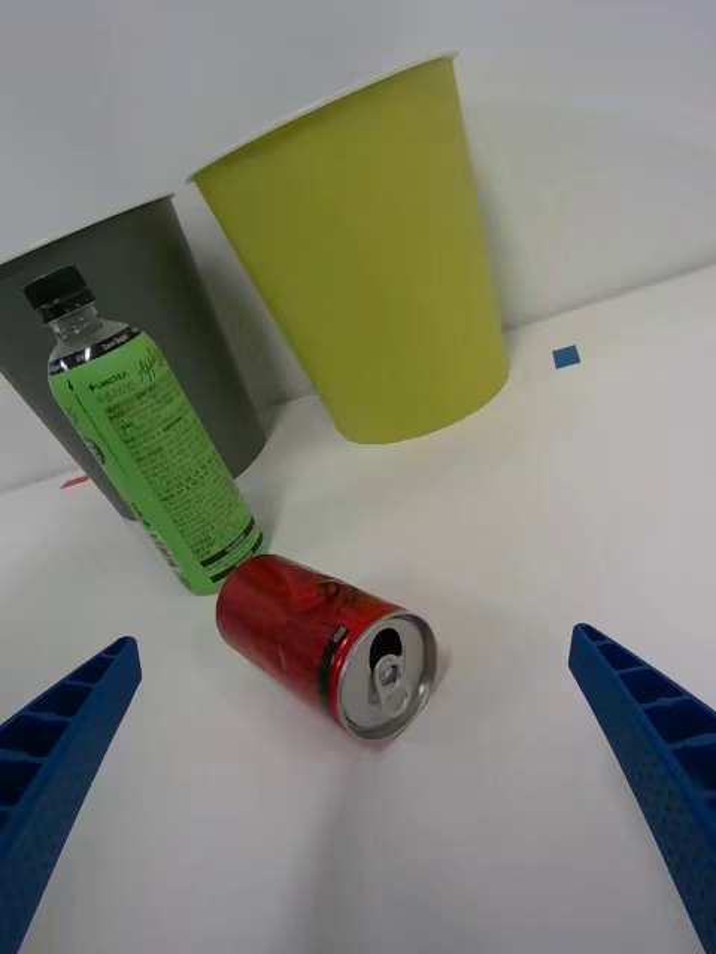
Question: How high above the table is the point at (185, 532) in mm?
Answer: About 50 mm

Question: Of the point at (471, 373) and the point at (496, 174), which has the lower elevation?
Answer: The point at (471, 373)

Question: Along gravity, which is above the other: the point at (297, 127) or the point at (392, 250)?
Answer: The point at (297, 127)

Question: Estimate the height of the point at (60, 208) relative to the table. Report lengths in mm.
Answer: About 263 mm

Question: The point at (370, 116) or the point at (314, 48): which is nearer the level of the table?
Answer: The point at (370, 116)

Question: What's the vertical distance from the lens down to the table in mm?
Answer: About 200 mm

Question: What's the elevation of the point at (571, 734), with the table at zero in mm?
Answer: About 0 mm

